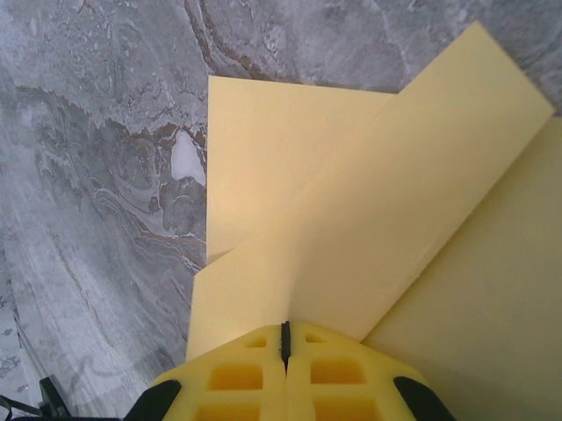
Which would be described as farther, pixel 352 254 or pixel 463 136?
pixel 352 254

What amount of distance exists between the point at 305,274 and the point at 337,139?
0.116 ft

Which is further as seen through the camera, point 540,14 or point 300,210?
point 300,210

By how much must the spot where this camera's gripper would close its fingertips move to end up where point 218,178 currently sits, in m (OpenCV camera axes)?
(-0.021, -0.045, 0.012)

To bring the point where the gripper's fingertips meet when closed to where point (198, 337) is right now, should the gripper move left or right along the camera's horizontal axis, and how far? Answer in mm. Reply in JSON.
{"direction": "left", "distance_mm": 34}

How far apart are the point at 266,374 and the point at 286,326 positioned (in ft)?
0.070

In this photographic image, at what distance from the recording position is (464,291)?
62 mm

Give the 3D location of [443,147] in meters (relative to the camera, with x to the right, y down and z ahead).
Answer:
(0.028, -0.011, 0.060)

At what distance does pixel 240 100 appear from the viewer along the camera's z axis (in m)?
0.093

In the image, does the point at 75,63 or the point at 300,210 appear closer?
the point at 300,210

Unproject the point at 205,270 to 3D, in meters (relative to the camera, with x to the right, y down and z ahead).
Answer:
(-0.027, 0.021, 0.120)

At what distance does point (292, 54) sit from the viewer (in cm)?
7.8

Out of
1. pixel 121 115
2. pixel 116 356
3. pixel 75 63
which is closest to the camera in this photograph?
pixel 121 115

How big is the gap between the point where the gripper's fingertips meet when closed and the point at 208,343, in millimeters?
47

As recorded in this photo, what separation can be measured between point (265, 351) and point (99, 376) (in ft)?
0.810

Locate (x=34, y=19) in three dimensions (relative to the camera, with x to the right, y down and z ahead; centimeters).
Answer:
(-15.0, -11.6, 20.6)

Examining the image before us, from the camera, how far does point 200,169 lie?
11.3 cm

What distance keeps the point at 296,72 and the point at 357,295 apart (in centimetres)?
5.3

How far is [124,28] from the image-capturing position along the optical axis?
0.131m

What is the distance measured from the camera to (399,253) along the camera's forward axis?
70 millimetres

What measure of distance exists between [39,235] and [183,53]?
11.64 inches

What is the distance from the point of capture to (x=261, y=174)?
9.3 centimetres

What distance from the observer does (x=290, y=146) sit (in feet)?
0.278

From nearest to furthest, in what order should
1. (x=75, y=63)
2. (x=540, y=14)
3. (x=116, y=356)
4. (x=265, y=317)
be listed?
(x=540, y=14)
(x=265, y=317)
(x=75, y=63)
(x=116, y=356)

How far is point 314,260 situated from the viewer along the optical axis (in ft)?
0.280

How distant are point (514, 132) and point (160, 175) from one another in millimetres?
116

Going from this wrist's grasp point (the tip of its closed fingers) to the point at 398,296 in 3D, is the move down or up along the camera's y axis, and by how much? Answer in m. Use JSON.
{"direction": "up", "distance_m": 0.018}
